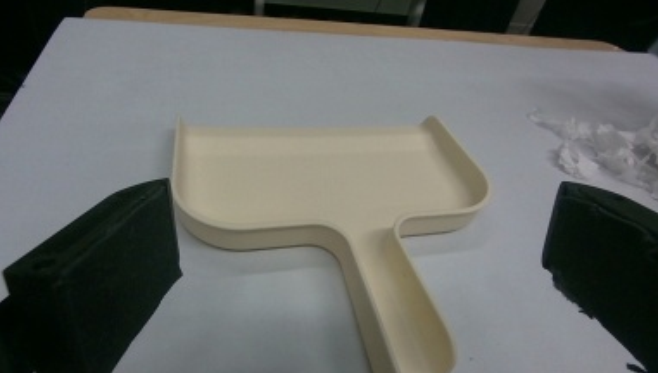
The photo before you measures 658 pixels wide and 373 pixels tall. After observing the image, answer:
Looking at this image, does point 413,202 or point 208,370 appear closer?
point 208,370

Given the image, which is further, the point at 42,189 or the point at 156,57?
the point at 156,57

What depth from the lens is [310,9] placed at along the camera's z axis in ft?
5.626

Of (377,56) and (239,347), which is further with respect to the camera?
(377,56)

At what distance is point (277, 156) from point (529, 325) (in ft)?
0.527

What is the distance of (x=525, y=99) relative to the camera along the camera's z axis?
36.0 cm

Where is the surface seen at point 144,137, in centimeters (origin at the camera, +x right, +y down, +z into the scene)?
(-11.4, -3.0, 22.8)

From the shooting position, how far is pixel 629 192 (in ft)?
0.853

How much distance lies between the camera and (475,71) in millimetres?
392

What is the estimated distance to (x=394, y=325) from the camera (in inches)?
6.33

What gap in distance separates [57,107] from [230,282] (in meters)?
0.176

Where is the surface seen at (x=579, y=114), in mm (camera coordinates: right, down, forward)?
(238, -68, 355)

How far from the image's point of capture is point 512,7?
241.9 centimetres

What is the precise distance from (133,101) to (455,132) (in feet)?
0.774

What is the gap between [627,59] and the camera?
0.518 meters

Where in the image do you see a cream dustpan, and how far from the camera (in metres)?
(330, 180), 0.223 metres

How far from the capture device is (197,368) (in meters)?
0.137

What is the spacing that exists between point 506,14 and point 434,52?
2494mm
